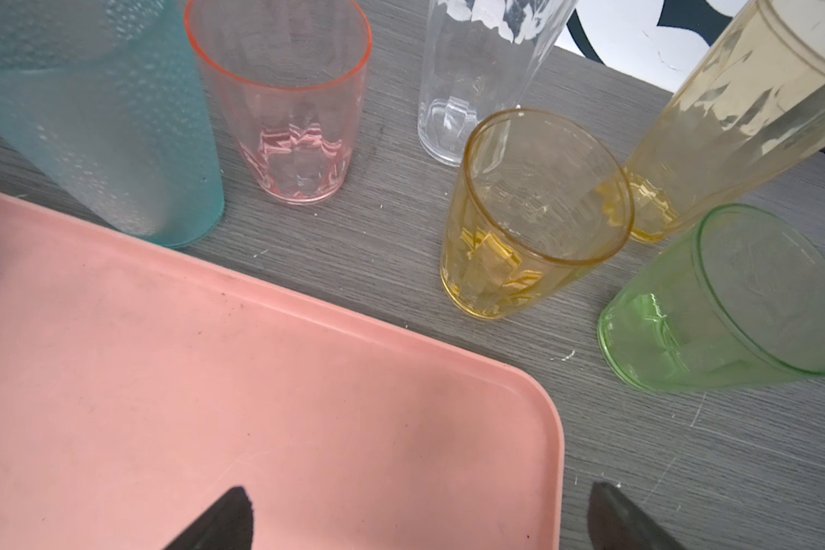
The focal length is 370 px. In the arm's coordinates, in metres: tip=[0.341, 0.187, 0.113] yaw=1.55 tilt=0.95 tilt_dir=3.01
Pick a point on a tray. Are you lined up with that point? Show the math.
Tray: pixel (260, 442)
Spot straight below the gripper: (388, 495)
Error right in the image ≈ -0.063 m
Error up in the image ≈ 0.023 m
Image right, in the arm's axes = (cos(yaw), sin(yaw)) = (cos(1.55), sin(1.55)) = (0.021, 1.000)
Image up, in the arm's axes = (-sin(yaw), cos(yaw)) = (-1.000, 0.021)
Move = error right × image right + error up × image up = -0.063 × (0.021, 1.000) + 0.023 × (-1.000, 0.021) = (-0.024, -0.063) m
Target = tip + move = (0.341, 0.187) + (-0.024, -0.063) = (0.317, 0.124) m
Distance to move = √((-0.024)² + (-0.063)²) = 0.067 m
Lined up (within 0.02 m)? 0.067 ≥ 0.02, so no
